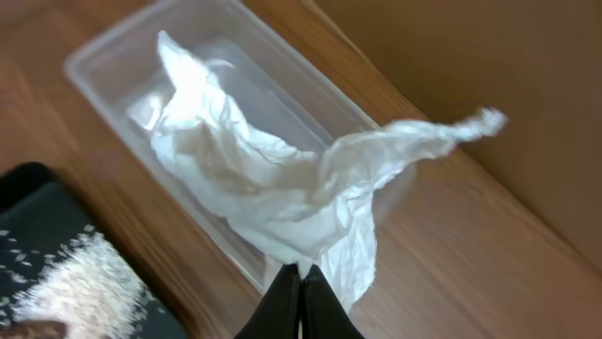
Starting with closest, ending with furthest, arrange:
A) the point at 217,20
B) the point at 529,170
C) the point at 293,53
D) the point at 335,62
1. the point at 293,53
2. the point at 529,170
3. the point at 217,20
4. the point at 335,62

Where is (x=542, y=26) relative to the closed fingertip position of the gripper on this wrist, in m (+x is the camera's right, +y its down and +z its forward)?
(0.202, -0.154, 0.159)

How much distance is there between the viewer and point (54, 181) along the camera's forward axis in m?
0.35

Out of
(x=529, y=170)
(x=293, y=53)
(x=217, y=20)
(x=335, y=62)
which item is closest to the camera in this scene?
(x=293, y=53)

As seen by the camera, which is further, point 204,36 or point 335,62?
point 335,62

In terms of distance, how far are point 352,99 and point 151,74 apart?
0.27m

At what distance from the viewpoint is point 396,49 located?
40.6 cm

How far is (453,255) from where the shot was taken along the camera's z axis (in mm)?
380

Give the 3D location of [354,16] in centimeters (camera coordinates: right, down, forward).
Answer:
(7.3, -21.9, 43.2)

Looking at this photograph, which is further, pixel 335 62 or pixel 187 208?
pixel 335 62

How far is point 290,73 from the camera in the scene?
36.2 centimetres

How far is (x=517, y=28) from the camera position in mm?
268

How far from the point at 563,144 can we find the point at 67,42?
0.62 metres

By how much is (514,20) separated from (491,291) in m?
0.30

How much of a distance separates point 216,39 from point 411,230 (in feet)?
1.19

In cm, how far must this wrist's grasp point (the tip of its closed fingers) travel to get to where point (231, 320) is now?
27.8

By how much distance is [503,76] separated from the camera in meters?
0.31

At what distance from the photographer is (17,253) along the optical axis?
0.33 metres

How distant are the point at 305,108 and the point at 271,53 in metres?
0.09

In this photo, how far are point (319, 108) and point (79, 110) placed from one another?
0.31m

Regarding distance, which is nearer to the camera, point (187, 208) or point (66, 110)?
point (187, 208)

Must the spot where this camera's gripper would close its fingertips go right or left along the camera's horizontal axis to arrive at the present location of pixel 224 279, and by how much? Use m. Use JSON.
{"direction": "left", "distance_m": 0.087}

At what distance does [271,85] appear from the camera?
423 mm

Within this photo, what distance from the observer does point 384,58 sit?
1.427 feet

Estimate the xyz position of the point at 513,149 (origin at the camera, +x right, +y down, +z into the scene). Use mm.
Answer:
(245, -25, 353)

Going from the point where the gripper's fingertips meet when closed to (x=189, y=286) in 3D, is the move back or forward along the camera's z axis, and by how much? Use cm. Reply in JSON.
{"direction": "forward", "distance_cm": 24.1}

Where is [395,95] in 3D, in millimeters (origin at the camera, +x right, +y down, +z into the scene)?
(137, -110, 449)
